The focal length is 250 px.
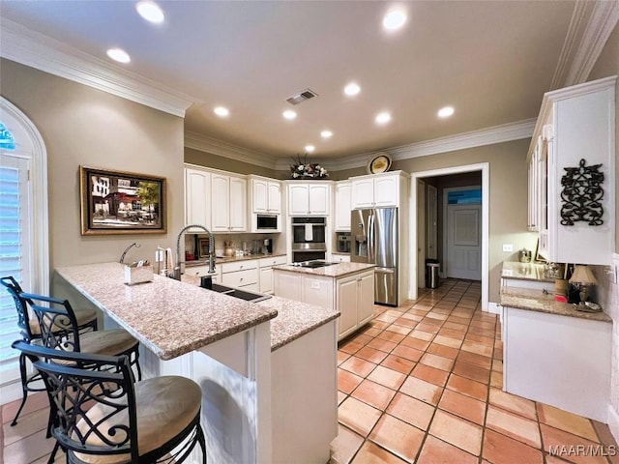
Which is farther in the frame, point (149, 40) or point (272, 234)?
point (272, 234)

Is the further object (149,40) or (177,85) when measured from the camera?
(177,85)

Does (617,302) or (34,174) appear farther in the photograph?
(34,174)

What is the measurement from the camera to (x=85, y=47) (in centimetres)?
221

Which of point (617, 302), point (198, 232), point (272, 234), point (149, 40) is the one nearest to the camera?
point (617, 302)

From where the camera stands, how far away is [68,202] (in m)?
2.33

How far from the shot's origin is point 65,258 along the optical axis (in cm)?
231

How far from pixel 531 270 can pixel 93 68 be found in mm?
5376

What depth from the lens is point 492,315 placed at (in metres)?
3.98

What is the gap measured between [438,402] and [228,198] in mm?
4004

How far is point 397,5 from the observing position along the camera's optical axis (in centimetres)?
176

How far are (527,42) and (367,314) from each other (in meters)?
3.23

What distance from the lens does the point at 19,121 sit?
6.80 feet

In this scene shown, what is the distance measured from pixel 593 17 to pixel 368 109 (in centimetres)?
198

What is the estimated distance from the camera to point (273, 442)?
118cm

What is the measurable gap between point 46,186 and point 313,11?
8.55ft

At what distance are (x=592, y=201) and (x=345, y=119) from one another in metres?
2.76

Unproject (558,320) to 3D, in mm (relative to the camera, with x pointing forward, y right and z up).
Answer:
(1966, 1931, -686)

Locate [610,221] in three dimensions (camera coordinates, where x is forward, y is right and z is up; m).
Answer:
(1.76, 2.09, 0.07)

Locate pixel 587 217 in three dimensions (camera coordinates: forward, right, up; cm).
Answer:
(181, 199, 11)

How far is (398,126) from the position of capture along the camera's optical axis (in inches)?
154

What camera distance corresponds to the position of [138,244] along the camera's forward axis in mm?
2771

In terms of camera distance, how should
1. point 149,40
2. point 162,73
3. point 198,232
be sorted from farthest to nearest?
point 198,232
point 162,73
point 149,40
